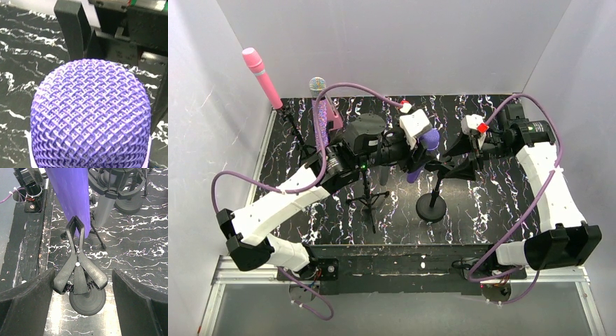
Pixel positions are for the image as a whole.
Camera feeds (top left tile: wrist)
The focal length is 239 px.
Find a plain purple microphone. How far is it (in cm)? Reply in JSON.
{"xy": [91, 126], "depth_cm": 7.4}
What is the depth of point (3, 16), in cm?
76.1
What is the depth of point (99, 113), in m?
0.08
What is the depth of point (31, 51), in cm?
68.4
